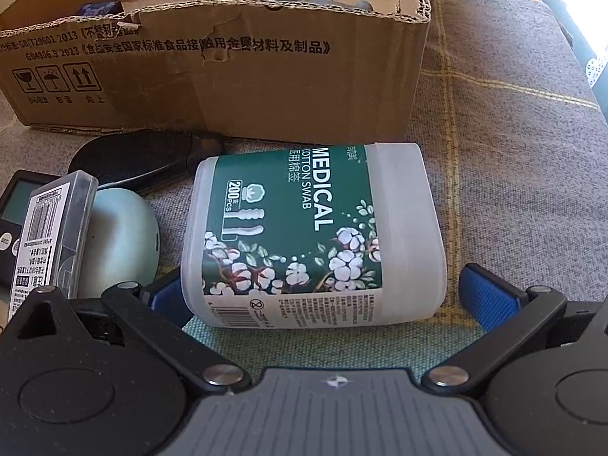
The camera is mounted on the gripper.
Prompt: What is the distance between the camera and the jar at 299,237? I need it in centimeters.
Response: 11.6 centimeters

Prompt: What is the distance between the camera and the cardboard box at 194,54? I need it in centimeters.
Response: 14.5 centimeters

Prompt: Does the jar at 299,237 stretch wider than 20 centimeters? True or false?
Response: False

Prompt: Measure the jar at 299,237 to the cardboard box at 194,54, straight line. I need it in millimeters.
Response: 89 millimeters

